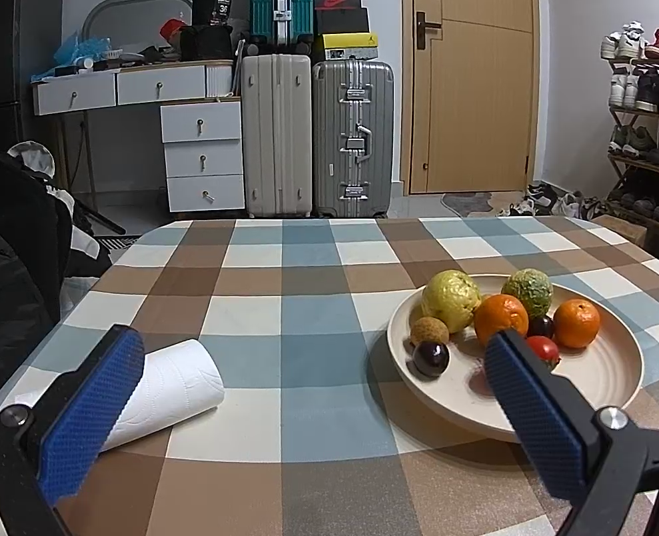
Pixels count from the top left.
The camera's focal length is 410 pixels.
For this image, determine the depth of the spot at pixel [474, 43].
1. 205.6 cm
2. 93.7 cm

1.

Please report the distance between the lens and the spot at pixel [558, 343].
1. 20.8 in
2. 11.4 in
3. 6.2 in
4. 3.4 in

2.

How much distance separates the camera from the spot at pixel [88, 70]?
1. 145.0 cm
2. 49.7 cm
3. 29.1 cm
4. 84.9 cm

1.

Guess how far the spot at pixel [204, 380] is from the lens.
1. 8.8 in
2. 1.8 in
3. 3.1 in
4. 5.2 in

1.

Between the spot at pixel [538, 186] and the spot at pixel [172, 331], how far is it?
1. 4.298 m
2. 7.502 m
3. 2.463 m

3.

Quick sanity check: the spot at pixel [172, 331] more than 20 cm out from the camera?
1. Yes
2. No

1.

